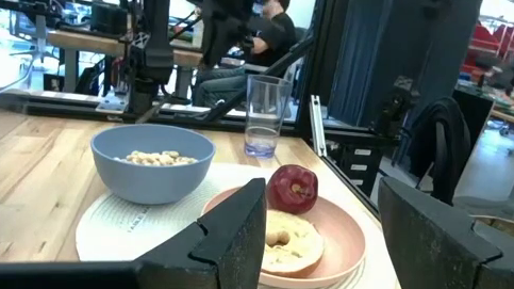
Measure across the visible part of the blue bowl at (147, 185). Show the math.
Actual size ≈ 12.7 cm
Edges: (96, 164), (210, 164)
Size in the image = 210 - 96 = 114 px
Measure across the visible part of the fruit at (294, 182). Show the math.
Actual size ≈ 5.7 cm
Edges: (287, 211), (299, 167)
Size in the image = √((299 - 287)² + (211 - 167)²) = 46 px
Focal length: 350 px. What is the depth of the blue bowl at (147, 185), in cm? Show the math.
Distance = focal length × actual size / size in the image = 350 × 12.7 / 114 = 39.0 cm
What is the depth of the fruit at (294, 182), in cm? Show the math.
Distance = focal length × actual size / size in the image = 350 × 5.7 / 46 = 43.4 cm
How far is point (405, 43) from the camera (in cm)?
336.1
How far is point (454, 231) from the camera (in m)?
0.069
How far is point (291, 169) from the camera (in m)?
0.440
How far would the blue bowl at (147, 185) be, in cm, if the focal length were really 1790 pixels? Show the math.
Distance = focal length × actual size / size in the image = 1790 × 12.7 / 114 = 199.4 cm
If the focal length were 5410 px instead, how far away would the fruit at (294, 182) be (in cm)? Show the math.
Distance = focal length × actual size / size in the image = 5410 × 5.7 / 46 = 670.4 cm
